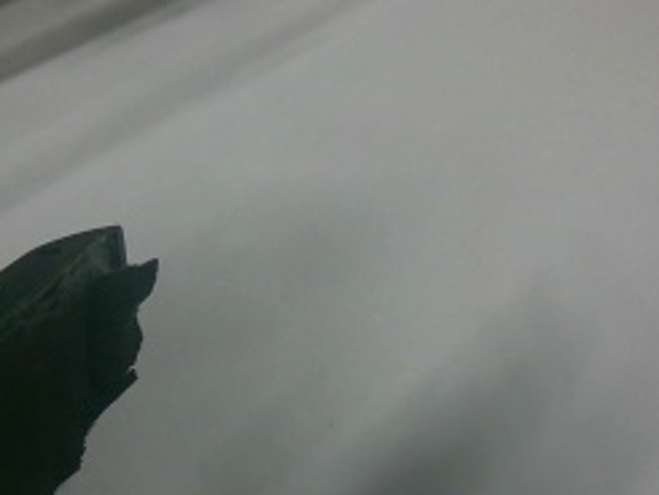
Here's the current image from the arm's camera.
Q1. what is distance of pixel (644, 165) to the camera
I need it in centimeters.
A1. 17.9

Q2. If you measured from the camera, would pixel (184, 79) or pixel (504, 415) be closer?
A2. pixel (504, 415)

Q3. how far between pixel (442, 39) and pixel (644, 165)
I need it in centimeters.
A3. 7.9

Q4. How far from the camera would you say pixel (394, 14) is (centimeters)?
A4. 20.1

Q5. Which is nearer in depth, pixel (442, 39) or pixel (181, 219)?
A5. pixel (181, 219)

Q6. How far is pixel (364, 372) from me, looking through this camera (centimeters)?
A6. 14.0

